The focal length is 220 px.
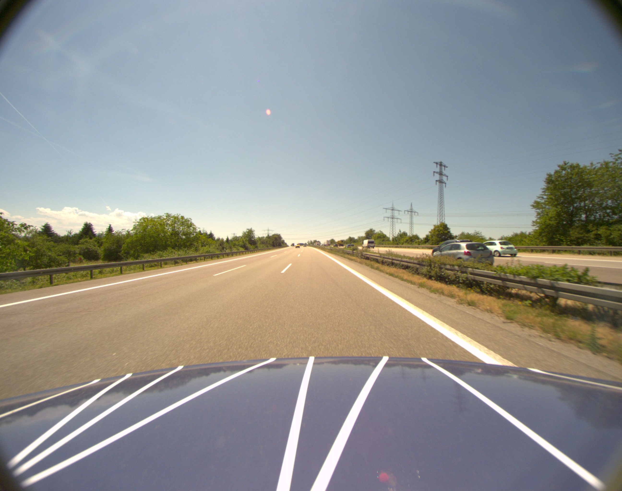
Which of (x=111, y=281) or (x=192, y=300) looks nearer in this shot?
(x=192, y=300)

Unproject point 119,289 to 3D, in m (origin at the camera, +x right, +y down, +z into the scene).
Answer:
(-8.37, 1.81, 9.47)

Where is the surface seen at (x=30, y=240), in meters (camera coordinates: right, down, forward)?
(-31.51, -0.81, 24.43)

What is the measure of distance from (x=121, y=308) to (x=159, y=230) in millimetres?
49304

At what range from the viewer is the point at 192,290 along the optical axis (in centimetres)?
869

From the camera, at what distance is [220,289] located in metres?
8.68

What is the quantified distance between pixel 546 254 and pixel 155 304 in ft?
48.3

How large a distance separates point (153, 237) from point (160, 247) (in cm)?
220

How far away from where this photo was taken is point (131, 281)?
11849 mm

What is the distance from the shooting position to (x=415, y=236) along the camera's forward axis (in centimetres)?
5836

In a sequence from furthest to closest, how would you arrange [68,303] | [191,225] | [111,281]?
[191,225] → [111,281] → [68,303]

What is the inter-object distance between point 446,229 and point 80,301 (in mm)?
51779

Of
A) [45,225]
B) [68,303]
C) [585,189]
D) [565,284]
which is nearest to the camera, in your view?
[565,284]

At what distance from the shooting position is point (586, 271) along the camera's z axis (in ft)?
35.0

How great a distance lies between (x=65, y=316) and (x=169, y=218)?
2259 inches

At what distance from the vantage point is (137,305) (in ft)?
21.7

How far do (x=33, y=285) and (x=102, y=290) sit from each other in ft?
20.9

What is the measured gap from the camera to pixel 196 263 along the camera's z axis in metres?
23.2

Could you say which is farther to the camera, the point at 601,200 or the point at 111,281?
the point at 601,200

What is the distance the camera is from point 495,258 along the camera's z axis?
33.0ft

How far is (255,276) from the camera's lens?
1217 centimetres

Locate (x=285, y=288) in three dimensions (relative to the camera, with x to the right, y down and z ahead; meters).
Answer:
(-1.02, 1.57, 8.45)

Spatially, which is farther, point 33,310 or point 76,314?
point 33,310
